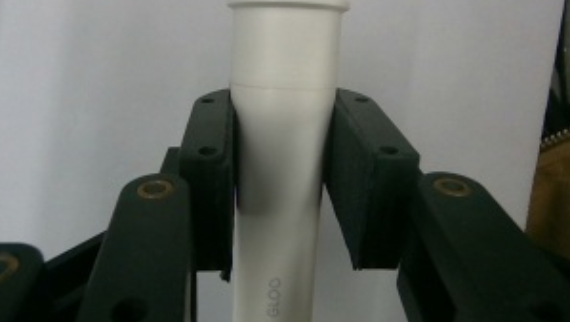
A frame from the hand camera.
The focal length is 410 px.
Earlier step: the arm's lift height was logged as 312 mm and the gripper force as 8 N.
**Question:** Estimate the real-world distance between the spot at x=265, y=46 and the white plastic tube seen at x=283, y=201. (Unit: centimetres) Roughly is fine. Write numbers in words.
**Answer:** Four centimetres

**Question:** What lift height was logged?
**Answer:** The logged lift height was 312 mm.

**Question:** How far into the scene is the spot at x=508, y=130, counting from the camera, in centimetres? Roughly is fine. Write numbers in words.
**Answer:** Fifteen centimetres

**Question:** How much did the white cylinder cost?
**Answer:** I can't tell its price from the photo.

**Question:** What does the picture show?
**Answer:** A dark two-fingered gripper holds an upright white cylindrical object in front of a pale, plain background.

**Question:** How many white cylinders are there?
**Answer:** There is one white cylinder.

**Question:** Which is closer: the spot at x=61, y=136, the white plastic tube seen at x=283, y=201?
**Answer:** The white plastic tube seen at x=283, y=201

